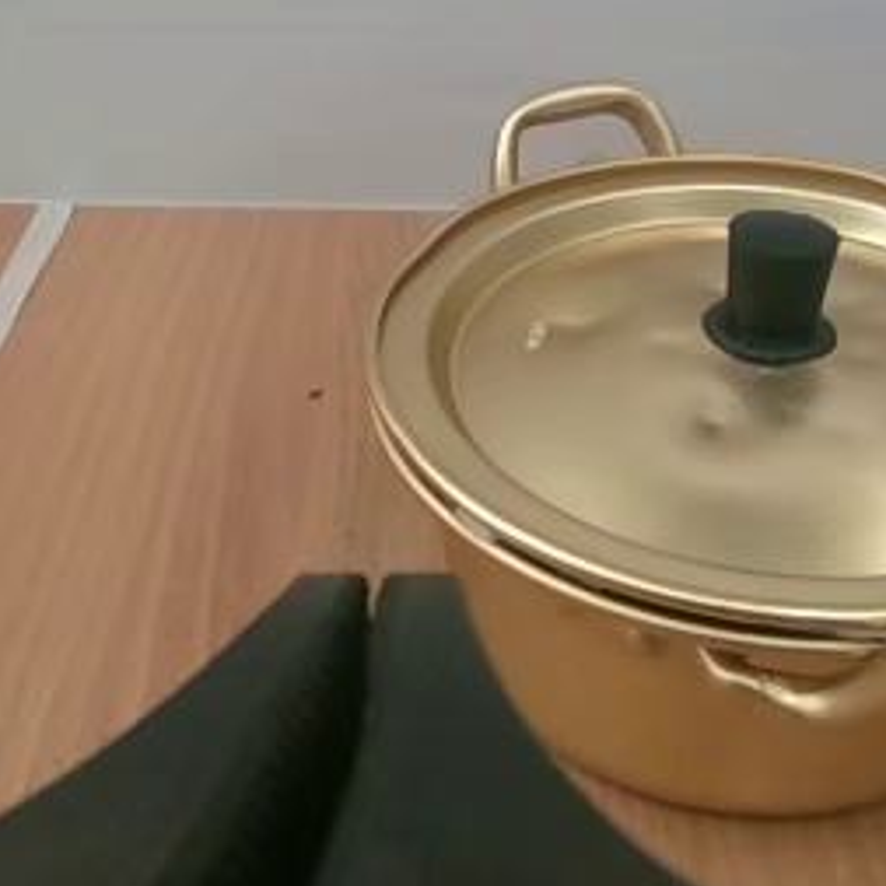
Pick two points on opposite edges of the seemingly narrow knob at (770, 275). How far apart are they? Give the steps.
Real size ≈ 3.2 cm
Endpoints: (767, 366), (773, 212)
Size in the image = sqrt((773 - 767)^2 + (366 - 212)^2) = 154 px
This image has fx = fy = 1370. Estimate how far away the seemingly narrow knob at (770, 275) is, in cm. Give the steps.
Depth = focal length * real size / size in the image = 1370 * 3.2 / 154 = 28.5 cm
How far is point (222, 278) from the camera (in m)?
0.45
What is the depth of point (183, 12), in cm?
45.5
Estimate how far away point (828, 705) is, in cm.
22.2
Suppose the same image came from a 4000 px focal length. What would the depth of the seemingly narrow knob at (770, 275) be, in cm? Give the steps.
Depth = focal length * real size / size in the image = 4000 * 3.2 / 154 = 83.1 cm
